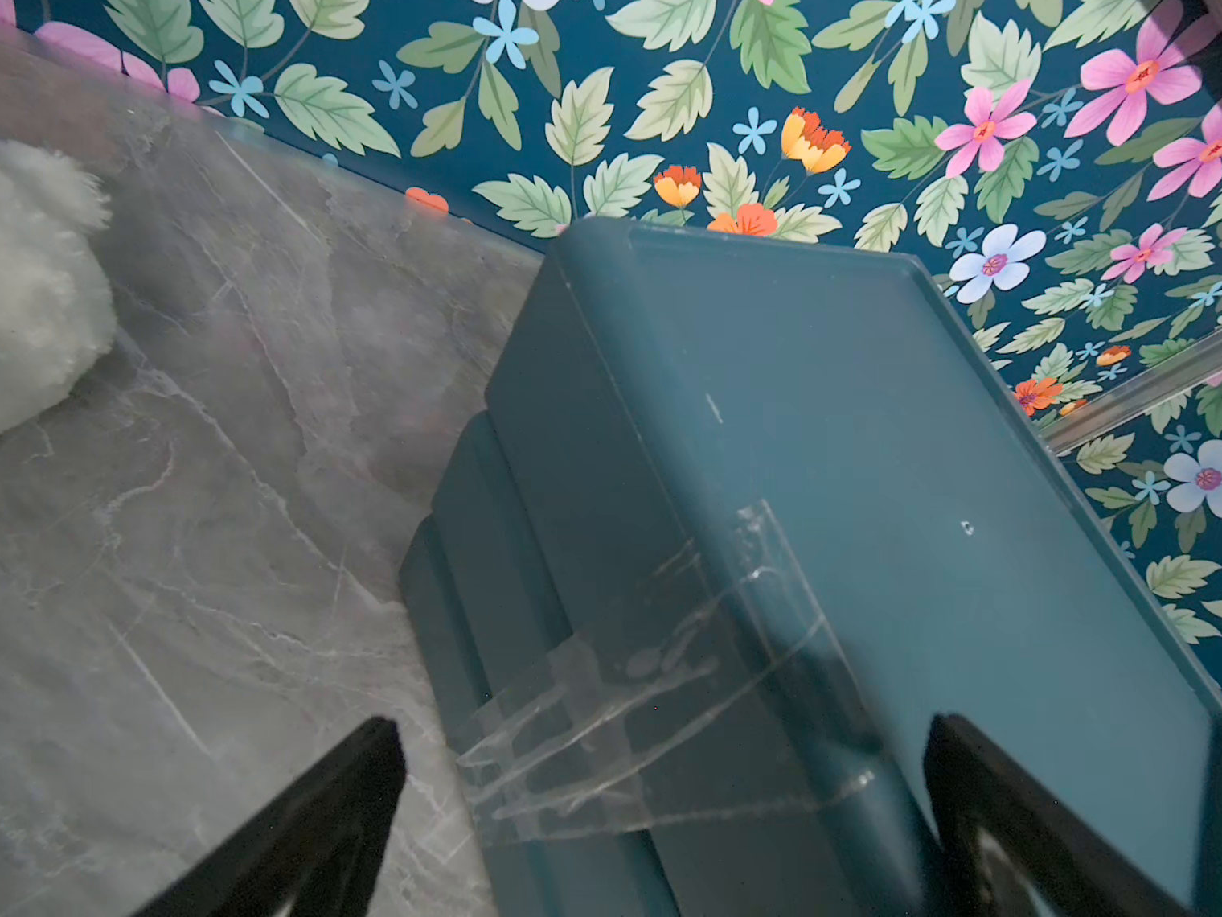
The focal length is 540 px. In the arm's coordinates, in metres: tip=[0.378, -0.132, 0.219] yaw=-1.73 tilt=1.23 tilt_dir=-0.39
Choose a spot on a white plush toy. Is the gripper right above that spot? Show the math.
White plush toy: pixel (42, 302)
Going straight down, the gripper lands at: (420, 844)
Error right in the image ≈ -0.179 m
Error up in the image ≈ 0.128 m
Image right, in the arm's axes = (cos(yaw), sin(yaw)) = (cos(-1.73), sin(-1.73)) = (-0.159, -0.987)
Image up, in the arm's axes = (-sin(yaw), cos(yaw)) = (0.987, -0.159)
Move = error right × image right + error up × image up = -0.179 × (-0.159, -0.987) + 0.128 × (0.987, -0.159) = (0.155, 0.156) m
Goal = tip + move = (0.378, -0.132) + (0.155, 0.156) = (0.533, 0.024) m
Distance to move = √(0.155² + 0.156²) = 0.220 m
Lined up (within 0.02 m)? 0.220 ≥ 0.02, so no
